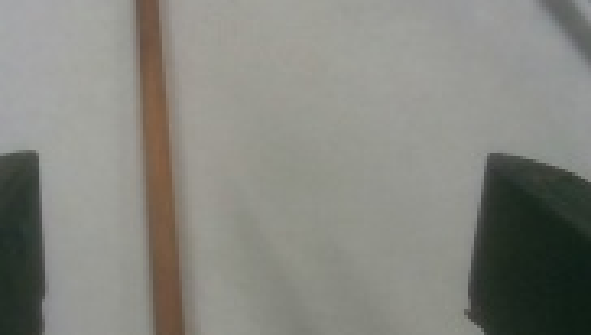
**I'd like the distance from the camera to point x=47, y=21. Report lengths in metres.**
0.191 m

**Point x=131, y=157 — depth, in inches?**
7.1 in

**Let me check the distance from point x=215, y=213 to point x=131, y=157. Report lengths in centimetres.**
2.7 cm

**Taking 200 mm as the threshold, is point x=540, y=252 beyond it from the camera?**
No

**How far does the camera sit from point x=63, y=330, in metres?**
0.168 m

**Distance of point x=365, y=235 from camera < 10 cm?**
No

